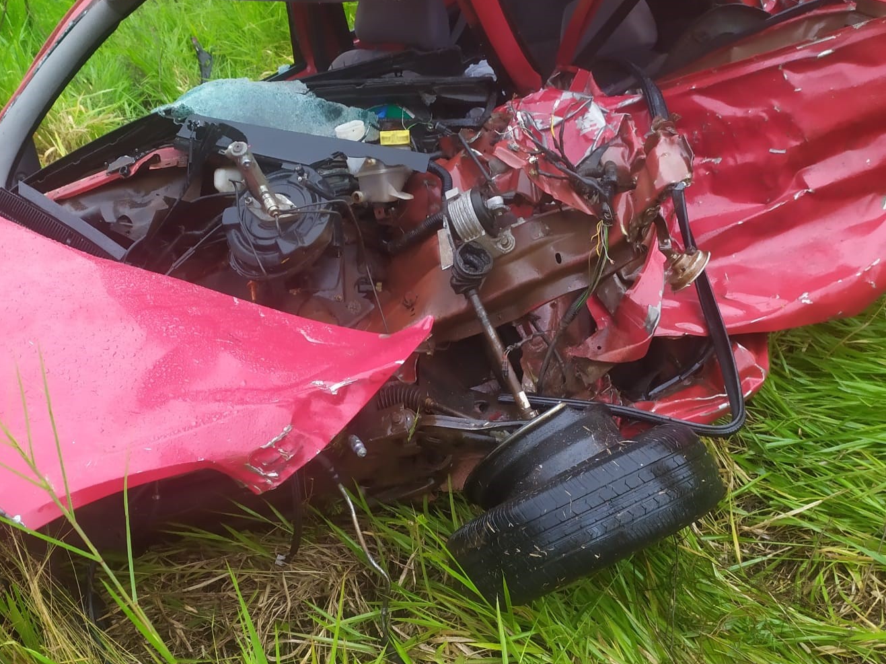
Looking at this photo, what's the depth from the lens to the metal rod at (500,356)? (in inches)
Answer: 67.6 inches.
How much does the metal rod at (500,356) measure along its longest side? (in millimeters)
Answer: 290 millimeters.
